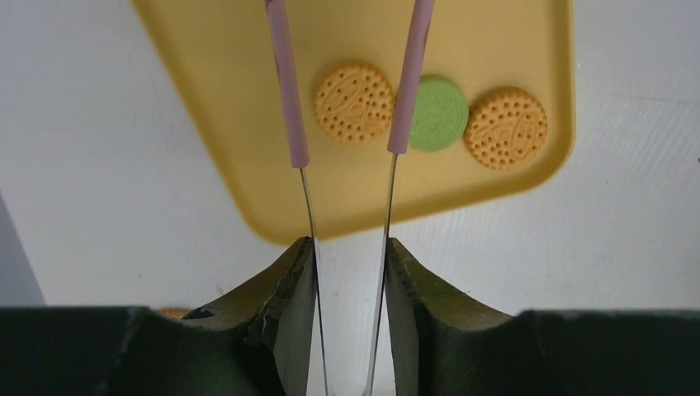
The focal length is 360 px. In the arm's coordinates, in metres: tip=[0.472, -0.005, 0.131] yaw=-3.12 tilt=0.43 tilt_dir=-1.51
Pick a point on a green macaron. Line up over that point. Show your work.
Green macaron: at (441, 113)
Spot straight below the gripper: (357, 163)
Error right in the image ≈ 0.052 m
Error up in the image ≈ 0.035 m
Image right, in the arm's axes = (cos(yaw), sin(yaw)) = (cos(-3.12), sin(-3.12)) = (-1.000, -0.022)
Image up, in the arm's axes = (-sin(yaw), cos(yaw)) = (0.022, -1.000)
Move = error right × image right + error up × image up = 0.052 × (-1.000, -0.022) + 0.035 × (0.022, -1.000) = (-0.051, -0.036) m
Target = tip + move = (0.472, -0.005) + (-0.051, -0.036) = (0.421, -0.041) m
Distance to move = √((-0.051)² + (-0.036)²) = 0.062 m
Already lined up (within 0.02 m)? 0.062 ≥ 0.02, so no
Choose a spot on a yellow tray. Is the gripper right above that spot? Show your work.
Yellow tray: at (499, 40)
Spot straight below the gripper: (357, 163)
Error right in the image ≈ 0.082 m
Error up in the image ≈ 0.075 m
Image right, in the arm's axes = (cos(yaw), sin(yaw)) = (cos(-3.12), sin(-3.12)) = (-1.000, -0.022)
Image up, in the arm's axes = (-sin(yaw), cos(yaw)) = (0.022, -1.000)
Move = error right × image right + error up × image up = 0.082 × (-1.000, -0.022) + 0.075 × (0.022, -1.000) = (-0.080, -0.077) m
Target = tip + move = (0.472, -0.005) + (-0.080, -0.077) = (0.392, -0.082) m
Distance to move = √((-0.080)² + (-0.077)²) = 0.111 m
Lined up (within 0.02 m)? 0.111 ≥ 0.02, so no
